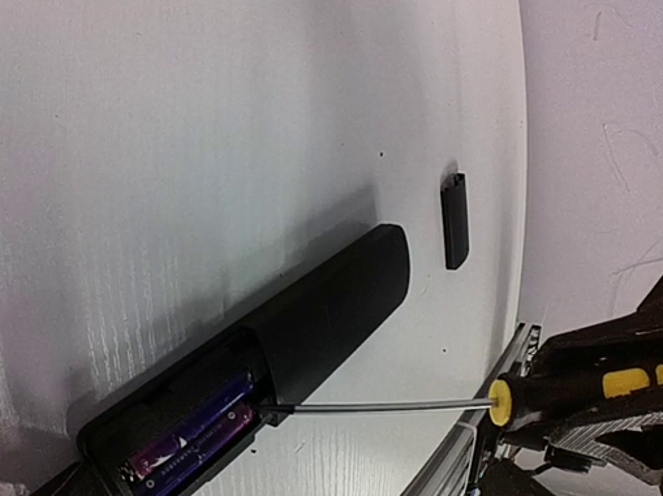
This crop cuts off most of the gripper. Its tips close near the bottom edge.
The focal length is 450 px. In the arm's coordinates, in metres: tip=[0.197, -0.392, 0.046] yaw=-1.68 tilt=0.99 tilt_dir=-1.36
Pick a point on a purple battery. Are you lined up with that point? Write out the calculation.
Purple battery: pixel (150, 491)
Where the gripper would land if lowered straight down: (202, 454)
Gap right in the picture ≈ -0.018 m
Gap up in the picture ≈ -0.003 m
Picture right, in the arm's axes = (cos(yaw), sin(yaw)) = (cos(-1.68), sin(-1.68)) = (-0.109, -0.994)
Picture up, in the arm's axes = (-sin(yaw), cos(yaw)) = (0.994, -0.109)
Move = gap right × picture right + gap up × picture up = -0.018 × (-0.109, -0.994) + (-0.003) × (0.994, -0.109) = (-0.001, 0.018) m
Target = tip + move = (0.197, -0.392) + (-0.001, 0.018) = (0.196, -0.374) m
Length of the move = √((-0.001)² + 0.018²) = 0.018 m
Lined up (within 0.02 m)? 0.018 < 0.02, so yes
